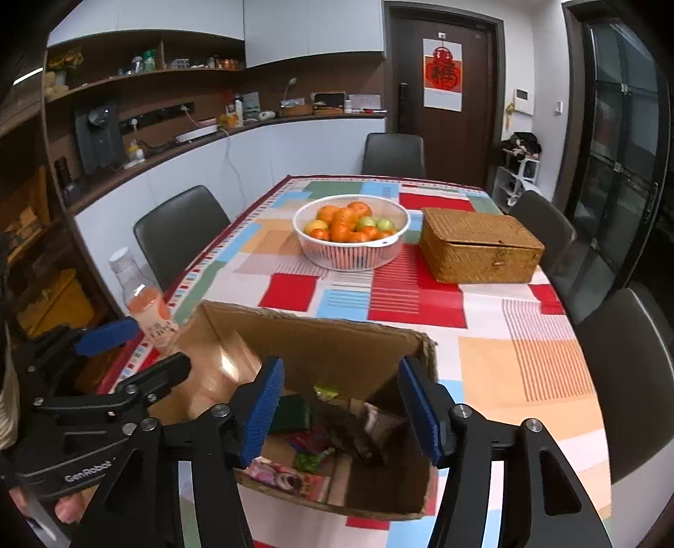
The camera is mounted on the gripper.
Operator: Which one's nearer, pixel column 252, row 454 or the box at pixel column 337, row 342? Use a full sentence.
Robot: Pixel column 252, row 454 and the box at pixel column 337, row 342 differ in depth, and the closer of them is pixel column 252, row 454.
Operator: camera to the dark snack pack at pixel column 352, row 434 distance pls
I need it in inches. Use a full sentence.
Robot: The distance from the camera to the dark snack pack at pixel column 352, row 434 is 9.5in.
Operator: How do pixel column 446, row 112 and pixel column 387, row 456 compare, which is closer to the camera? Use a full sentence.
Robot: Between pixel column 387, row 456 and pixel column 446, row 112, the nearer to the camera turns out to be pixel column 387, row 456.
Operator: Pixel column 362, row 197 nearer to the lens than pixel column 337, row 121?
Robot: yes
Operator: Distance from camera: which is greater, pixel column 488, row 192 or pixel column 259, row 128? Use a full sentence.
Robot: Between pixel column 488, row 192 and pixel column 259, row 128, the object deeper in the scene is pixel column 488, row 192.
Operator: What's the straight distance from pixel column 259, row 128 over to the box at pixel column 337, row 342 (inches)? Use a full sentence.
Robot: Going straight from pixel column 259, row 128 to the box at pixel column 337, row 342 covers 75.1in.
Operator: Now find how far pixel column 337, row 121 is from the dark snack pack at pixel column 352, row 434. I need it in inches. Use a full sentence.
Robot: The dark snack pack at pixel column 352, row 434 and pixel column 337, row 121 sit about 74.4in from each other.
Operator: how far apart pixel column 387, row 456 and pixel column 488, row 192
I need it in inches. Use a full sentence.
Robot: Pixel column 387, row 456 and pixel column 488, row 192 sit about 91.9in from each other.
